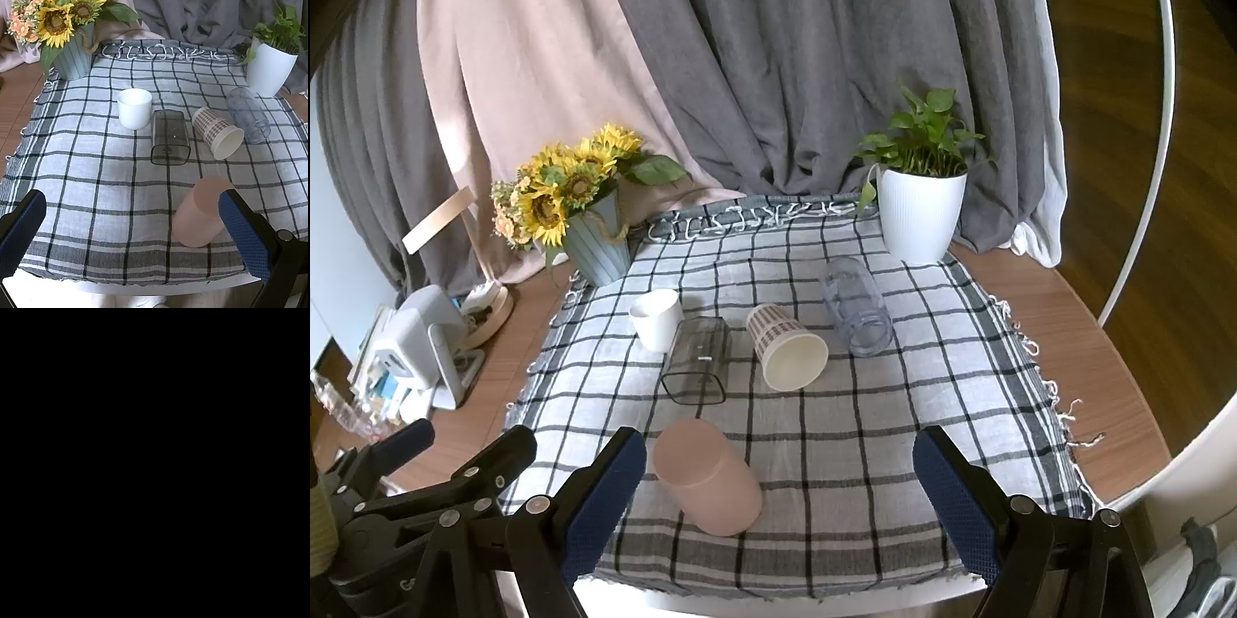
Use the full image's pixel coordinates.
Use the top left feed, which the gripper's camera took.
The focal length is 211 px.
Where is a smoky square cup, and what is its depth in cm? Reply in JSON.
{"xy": [169, 137], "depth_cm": 34.4}
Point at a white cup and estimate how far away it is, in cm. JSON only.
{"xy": [135, 108], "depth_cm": 38.1}
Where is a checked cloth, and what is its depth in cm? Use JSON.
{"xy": [101, 172], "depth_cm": 35.9}
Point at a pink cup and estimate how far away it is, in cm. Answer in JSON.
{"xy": [198, 215], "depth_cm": 21.1}
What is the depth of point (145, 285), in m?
0.248
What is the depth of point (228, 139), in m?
0.343
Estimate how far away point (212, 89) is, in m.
0.525
